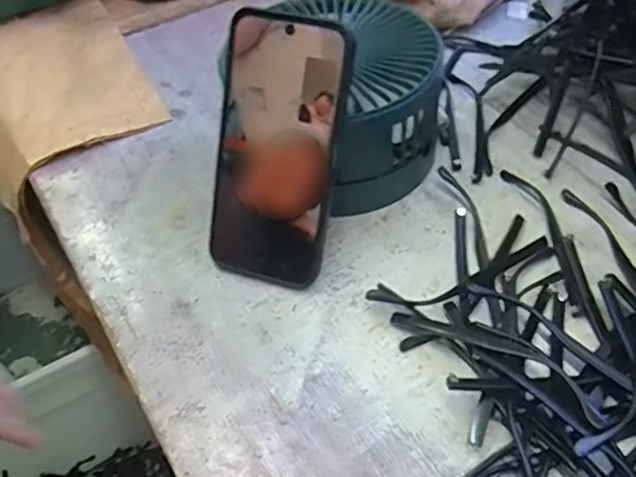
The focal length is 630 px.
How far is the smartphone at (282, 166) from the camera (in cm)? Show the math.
Edge pixels: (297, 15), (254, 279)
Real size parallel to the image plane ≈ 17.0 cm
Size in the image = sqrt((297 - 254)^2 + (279 - 15)^2) = 267 px
Distance = focal length * real size / size in the image = 630 * 17.0 / 267 = 40.1 cm
